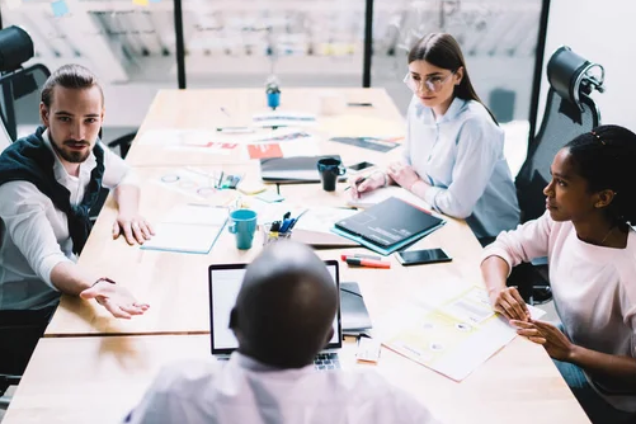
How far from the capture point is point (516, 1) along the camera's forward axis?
4.52m

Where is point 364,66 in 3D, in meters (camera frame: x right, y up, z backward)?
(0.30, 0.94, -4.51)

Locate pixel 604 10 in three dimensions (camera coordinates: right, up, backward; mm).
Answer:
(1524, 1069, -3728)

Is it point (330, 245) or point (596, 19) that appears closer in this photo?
point (330, 245)

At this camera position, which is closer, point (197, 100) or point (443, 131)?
point (443, 131)

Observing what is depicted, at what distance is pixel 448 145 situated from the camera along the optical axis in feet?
7.99

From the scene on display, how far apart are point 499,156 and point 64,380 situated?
5.39ft

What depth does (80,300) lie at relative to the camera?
169 cm

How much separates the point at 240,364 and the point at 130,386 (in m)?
0.57

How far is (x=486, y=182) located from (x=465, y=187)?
0.10m

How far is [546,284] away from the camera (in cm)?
233

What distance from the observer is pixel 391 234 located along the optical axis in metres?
2.05

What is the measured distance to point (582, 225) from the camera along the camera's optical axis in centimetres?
175

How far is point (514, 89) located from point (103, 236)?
11.2 ft

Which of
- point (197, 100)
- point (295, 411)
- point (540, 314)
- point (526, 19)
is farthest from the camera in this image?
point (526, 19)

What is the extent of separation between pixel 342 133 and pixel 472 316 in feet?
5.30

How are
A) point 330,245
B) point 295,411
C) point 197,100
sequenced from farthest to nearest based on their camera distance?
point 197,100
point 330,245
point 295,411

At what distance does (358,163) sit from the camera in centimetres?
270

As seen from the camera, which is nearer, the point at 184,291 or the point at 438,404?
the point at 438,404

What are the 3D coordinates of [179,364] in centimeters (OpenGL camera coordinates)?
(-18, -20, -93)

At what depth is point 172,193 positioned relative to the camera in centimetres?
239

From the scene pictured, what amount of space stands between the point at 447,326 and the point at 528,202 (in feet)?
4.11

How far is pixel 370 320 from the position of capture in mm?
1595
